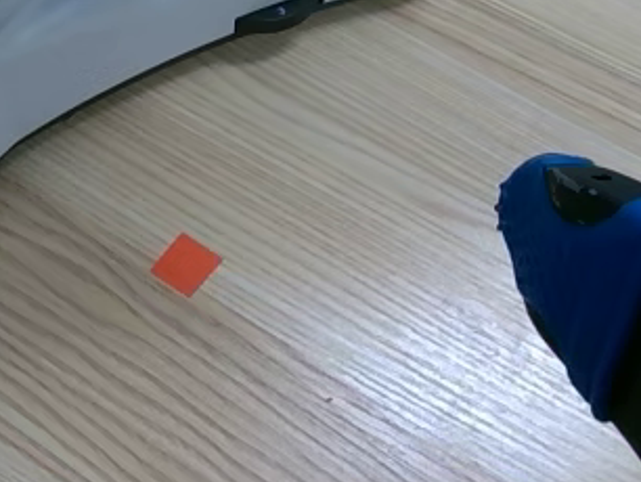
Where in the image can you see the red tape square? column 187, row 265
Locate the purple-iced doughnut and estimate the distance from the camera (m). no purple-iced doughnut visible
